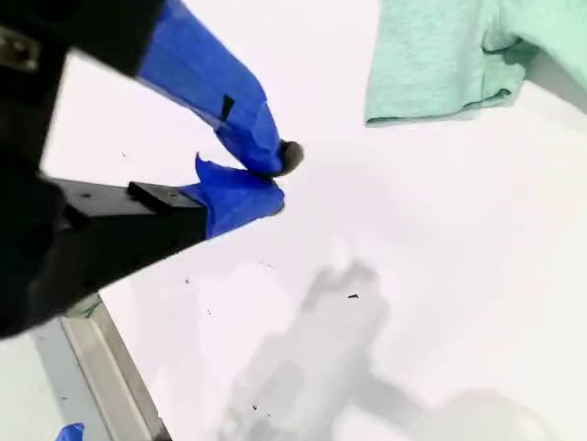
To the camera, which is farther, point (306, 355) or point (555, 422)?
point (306, 355)

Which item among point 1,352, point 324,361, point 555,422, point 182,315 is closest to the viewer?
point 555,422

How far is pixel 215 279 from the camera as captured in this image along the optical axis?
216 millimetres

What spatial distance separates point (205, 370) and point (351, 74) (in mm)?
169

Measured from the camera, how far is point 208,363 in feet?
0.675

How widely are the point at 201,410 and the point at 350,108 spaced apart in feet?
0.563

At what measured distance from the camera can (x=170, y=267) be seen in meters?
0.241

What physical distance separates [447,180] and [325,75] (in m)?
0.084

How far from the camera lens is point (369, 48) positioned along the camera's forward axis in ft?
0.587

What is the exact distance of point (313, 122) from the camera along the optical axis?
19.3 cm

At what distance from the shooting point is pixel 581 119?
4.95 inches

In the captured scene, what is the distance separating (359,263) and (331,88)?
8.8cm

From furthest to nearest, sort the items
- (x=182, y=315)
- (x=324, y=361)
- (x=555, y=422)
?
(x=182, y=315), (x=324, y=361), (x=555, y=422)

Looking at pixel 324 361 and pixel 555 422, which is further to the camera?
pixel 324 361

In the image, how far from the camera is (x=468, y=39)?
14.4cm

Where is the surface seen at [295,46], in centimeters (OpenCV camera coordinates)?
(0.1, -9.4, 20.6)

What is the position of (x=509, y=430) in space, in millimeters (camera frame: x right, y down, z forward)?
(68, 66, 120)

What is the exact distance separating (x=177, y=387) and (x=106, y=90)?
0.240 m

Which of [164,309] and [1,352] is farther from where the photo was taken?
[1,352]

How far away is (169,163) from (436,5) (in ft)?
0.566

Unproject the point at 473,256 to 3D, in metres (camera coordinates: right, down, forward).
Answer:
(0.064, 0.013, 0.137)

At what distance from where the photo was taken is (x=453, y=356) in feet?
0.441

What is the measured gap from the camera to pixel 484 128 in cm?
14.4
